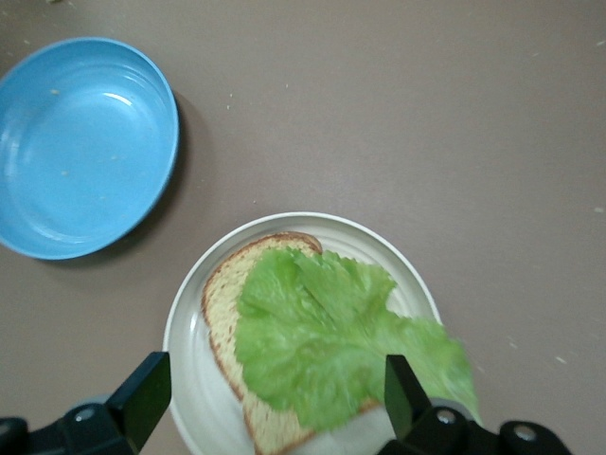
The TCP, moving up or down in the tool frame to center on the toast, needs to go 89 mm down.
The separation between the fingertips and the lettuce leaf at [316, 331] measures 85 mm.
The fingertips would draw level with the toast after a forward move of 77 mm.
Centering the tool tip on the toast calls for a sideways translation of 8 mm to the left.
